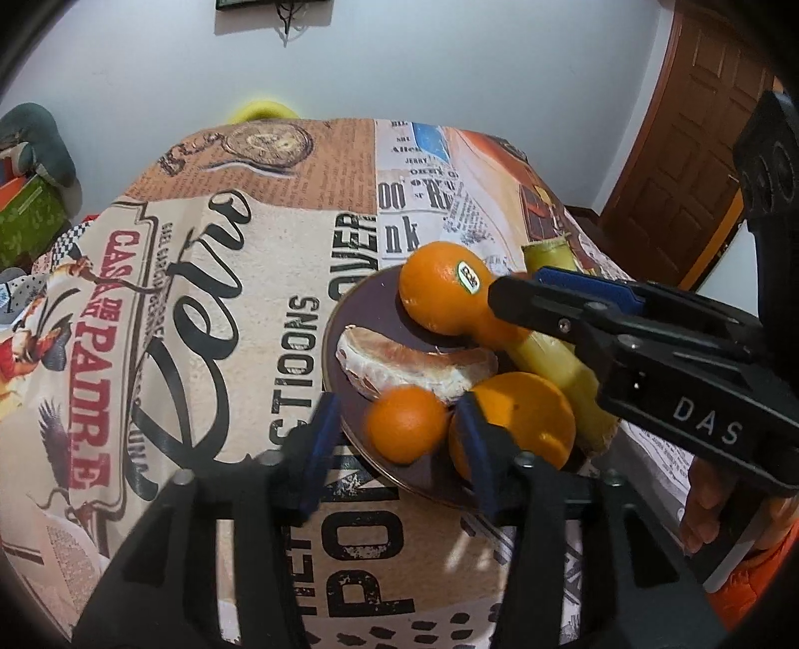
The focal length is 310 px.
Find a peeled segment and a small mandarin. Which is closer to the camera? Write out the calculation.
Peeled segment: pixel (410, 367), depth ~ 16.4 cm
Small mandarin: pixel (406, 425), depth ~ 13.1 cm
Comparison: 13.1 < 16.4
Answer: small mandarin
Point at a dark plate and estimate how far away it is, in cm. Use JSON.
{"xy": [350, 320], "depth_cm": 19.1}
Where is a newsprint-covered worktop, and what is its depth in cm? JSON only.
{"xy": [240, 300], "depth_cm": 20.8}
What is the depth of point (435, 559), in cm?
12.2
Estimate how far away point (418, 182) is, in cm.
35.2
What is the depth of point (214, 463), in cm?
13.2
